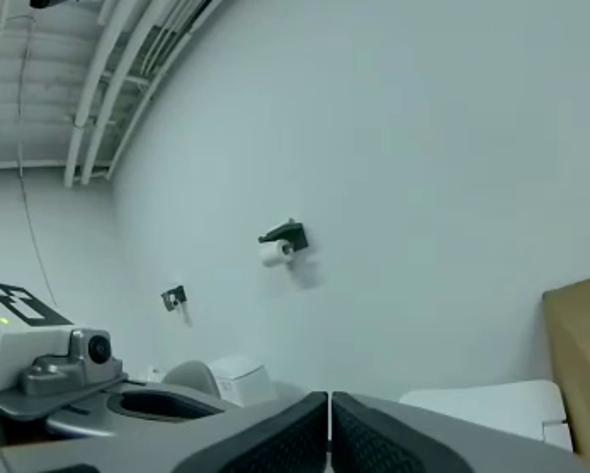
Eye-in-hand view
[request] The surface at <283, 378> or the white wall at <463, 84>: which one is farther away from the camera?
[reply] The surface at <283, 378>
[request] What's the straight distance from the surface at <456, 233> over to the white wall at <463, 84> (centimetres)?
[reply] 44.7 centimetres
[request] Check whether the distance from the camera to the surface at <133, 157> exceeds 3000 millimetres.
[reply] No
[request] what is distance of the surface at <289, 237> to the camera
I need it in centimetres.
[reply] 100.3 centimetres
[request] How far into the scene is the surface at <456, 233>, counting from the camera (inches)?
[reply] 25.8 inches
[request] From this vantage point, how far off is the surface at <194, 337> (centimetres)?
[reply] 165.6 centimetres
